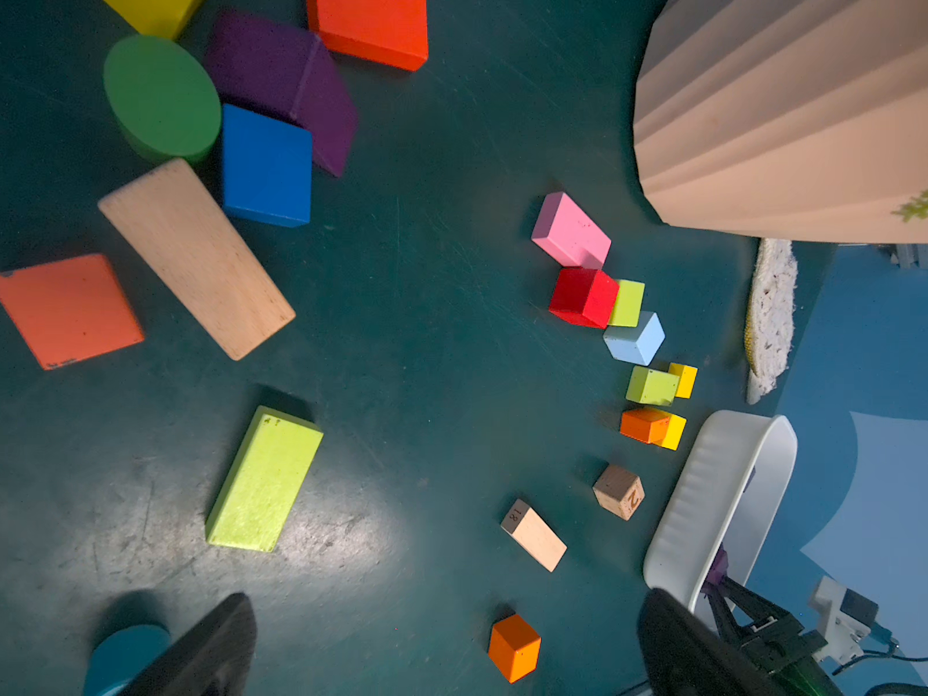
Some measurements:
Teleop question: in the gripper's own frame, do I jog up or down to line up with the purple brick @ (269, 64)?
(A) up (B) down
(A)

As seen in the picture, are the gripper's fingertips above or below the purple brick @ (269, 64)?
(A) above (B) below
(B)

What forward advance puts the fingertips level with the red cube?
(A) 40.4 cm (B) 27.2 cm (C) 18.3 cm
(C)

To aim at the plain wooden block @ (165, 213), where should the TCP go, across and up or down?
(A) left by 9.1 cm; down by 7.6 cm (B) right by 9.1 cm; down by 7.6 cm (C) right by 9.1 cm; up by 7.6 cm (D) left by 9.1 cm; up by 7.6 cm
(D)

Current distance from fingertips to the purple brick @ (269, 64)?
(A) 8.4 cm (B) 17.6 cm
(B)

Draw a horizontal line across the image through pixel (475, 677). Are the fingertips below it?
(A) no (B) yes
(A)

